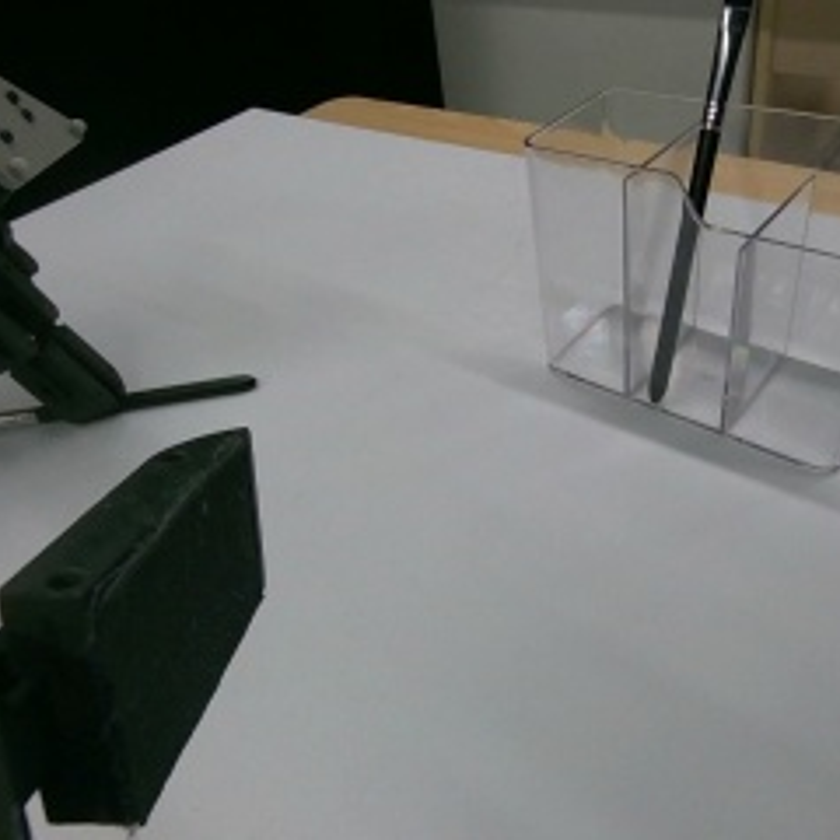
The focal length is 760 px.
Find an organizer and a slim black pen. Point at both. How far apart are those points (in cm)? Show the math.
Organizer: at (824, 183), depth ≈ 26.4 cm
Slim black pen: at (677, 309), depth ≈ 26.5 cm
Offset in the image plane ≈ 6.8 cm
Depth offset = 26.5 - 26.4 = 0.1 cm
Distance = √(offset in the image plane² + depth offset²) = √(6.8² + 0.1²) = 6.8 cm
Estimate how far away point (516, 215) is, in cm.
44.5
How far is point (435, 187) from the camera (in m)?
0.490
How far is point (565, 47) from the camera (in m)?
1.552
